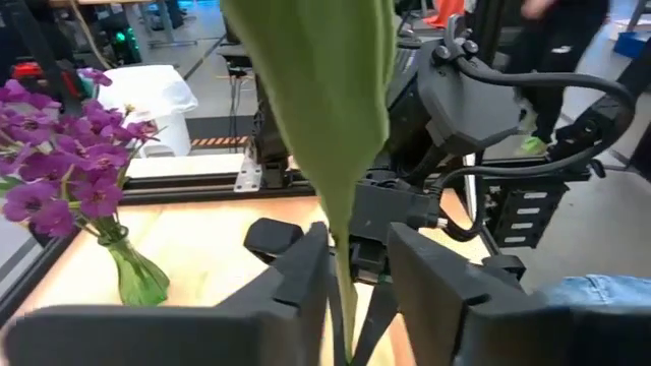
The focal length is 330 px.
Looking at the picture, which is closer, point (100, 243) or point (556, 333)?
point (556, 333)

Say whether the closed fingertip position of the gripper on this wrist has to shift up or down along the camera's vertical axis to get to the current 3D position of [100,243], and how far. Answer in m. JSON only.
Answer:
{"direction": "down", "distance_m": 0.052}

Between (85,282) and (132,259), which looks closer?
(132,259)

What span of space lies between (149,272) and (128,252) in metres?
0.049

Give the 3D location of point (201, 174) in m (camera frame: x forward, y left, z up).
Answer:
(0.721, 0.276, 0.027)

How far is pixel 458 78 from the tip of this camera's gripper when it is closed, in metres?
0.144

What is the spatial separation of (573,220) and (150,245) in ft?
6.758

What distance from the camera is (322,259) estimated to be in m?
0.083

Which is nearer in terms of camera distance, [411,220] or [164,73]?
[411,220]

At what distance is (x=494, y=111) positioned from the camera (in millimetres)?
200

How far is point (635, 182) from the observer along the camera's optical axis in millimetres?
2028

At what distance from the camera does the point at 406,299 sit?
8.8 centimetres

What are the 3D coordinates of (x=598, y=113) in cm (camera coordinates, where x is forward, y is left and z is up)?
(58.8, -48.8, 13.2)

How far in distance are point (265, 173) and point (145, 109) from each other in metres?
1.842

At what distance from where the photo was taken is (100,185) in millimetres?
296

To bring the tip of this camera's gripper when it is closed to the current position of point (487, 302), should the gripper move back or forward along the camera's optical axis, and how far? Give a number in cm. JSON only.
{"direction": "back", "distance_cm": 5.1}

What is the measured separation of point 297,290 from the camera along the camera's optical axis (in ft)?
0.211

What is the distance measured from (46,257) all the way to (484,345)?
706mm

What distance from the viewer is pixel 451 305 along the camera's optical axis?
0.062 metres

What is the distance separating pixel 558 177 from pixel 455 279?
0.744m

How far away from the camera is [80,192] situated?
283 mm

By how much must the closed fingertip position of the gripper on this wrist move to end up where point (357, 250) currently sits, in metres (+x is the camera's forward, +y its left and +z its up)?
(0.114, -0.010, -0.024)

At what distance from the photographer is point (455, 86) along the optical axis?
19.9 centimetres

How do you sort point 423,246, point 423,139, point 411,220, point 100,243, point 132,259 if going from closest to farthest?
point 423,246
point 411,220
point 423,139
point 100,243
point 132,259

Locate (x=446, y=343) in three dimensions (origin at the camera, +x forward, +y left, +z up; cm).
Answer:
(6.5, -2.3, -3.1)

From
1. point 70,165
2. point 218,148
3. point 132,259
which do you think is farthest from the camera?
point 218,148

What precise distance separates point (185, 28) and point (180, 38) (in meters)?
0.157
